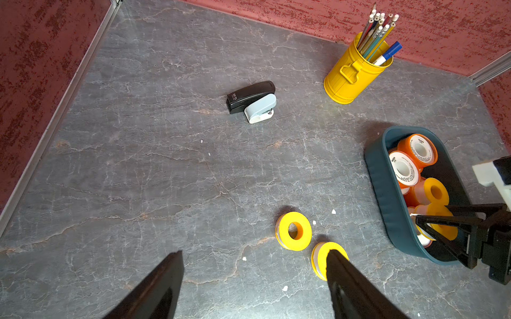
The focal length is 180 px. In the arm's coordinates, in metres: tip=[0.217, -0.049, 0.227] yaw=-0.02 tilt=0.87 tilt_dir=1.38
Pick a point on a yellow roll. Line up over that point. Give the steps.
Yellow roll: pixel (297, 244)
Where the gripper would land: (226, 243)
Gap right in the picture ≈ 0.114 m
Gap up in the picture ≈ -0.001 m
Picture right, in the arm's axes = (cos(yaw), sin(yaw)) = (cos(-0.02), sin(-0.02)) = (1.000, -0.020)
Picture up, in the arm's axes = (-sin(yaw), cos(yaw)) = (0.020, 1.000)
Move = gap right × picture right + gap up × picture up = 0.114 × (1.000, -0.020) + (-0.001) × (0.020, 1.000) = (0.114, -0.003) m
New position = tip + move = (0.217, -0.049) + (0.114, -0.003) = (0.331, -0.052) m
Distance to move = √(0.114² + (-0.003)²) = 0.114 m
Already lined up (within 0.02 m)? 0.114 ≥ 0.02, so no
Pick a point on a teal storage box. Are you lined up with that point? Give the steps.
Teal storage box: pixel (400, 226)
Where the gripper would land: (226, 243)
Gap right in the picture ≈ 0.308 m
Gap up in the picture ≈ 0.025 m
Picture right, in the arm's axes = (cos(yaw), sin(yaw)) = (cos(-0.02), sin(-0.02)) = (1.000, -0.020)
Picture up, in the arm's axes = (-sin(yaw), cos(yaw)) = (0.020, 1.000)
Move = gap right × picture right + gap up × picture up = 0.308 × (1.000, -0.020) + 0.025 × (0.020, 1.000) = (0.308, 0.019) m
New position = tip + move = (0.217, -0.049) + (0.308, 0.019) = (0.525, -0.030) m
Distance to move = √(0.308² + 0.019²) = 0.309 m
Lined up (within 0.02 m)? 0.309 ≥ 0.02, so no
